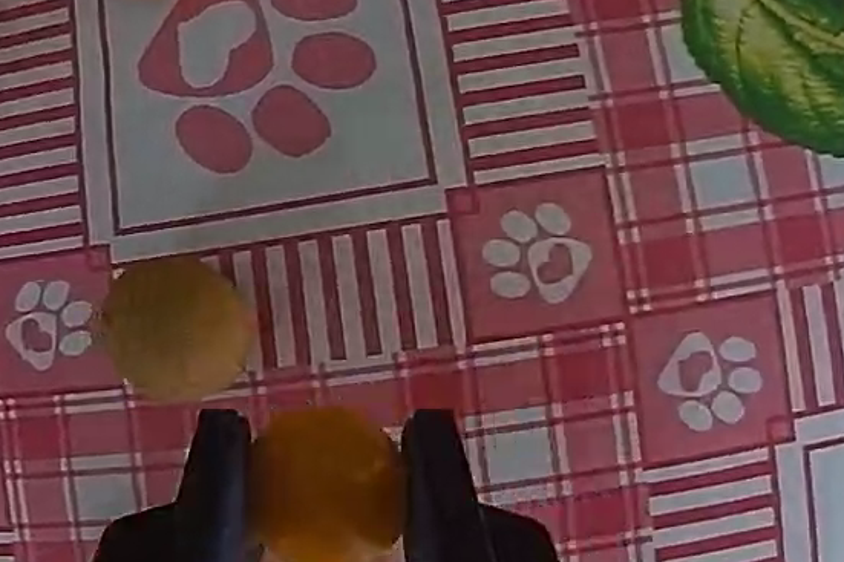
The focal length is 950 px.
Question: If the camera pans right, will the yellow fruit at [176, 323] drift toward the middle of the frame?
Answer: no

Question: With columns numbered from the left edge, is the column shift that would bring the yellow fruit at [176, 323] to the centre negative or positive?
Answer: positive

